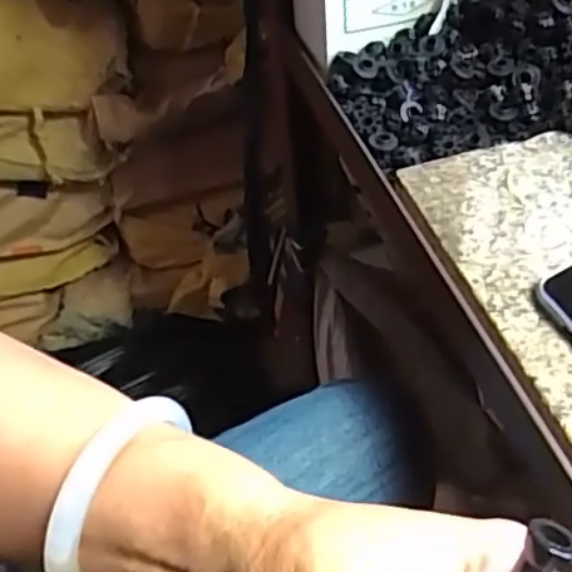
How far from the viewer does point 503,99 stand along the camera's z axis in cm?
48.0

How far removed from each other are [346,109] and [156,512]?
1.084 ft

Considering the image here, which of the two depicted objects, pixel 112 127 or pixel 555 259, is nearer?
pixel 555 259

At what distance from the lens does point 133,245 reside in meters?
1.342

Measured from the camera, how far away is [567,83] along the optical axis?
0.470 metres

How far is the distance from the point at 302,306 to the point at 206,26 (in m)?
0.465

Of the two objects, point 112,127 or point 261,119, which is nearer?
point 112,127

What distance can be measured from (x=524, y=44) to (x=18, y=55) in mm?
732

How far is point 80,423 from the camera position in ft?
0.911

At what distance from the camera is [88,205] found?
4.134ft

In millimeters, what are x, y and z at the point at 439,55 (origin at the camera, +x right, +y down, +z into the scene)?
(109, -163, 516)

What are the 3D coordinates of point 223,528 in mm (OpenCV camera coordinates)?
(-17, 71, 236)

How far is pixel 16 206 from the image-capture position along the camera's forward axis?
4.117ft

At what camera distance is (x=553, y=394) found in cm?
33.1

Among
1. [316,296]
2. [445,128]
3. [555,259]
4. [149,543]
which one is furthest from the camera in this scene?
[316,296]

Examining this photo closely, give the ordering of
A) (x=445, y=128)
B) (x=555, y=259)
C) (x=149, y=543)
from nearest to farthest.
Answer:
(x=149, y=543) → (x=555, y=259) → (x=445, y=128)

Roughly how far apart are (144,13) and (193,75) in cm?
10.6

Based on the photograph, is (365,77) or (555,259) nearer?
(555,259)

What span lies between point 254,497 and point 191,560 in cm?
2.6

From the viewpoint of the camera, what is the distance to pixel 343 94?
0.525 meters

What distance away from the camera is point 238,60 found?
3.572ft

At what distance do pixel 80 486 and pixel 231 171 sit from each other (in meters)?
1.059

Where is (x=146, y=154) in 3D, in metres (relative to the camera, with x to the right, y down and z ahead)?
(-0.216, -0.209, 1.228)
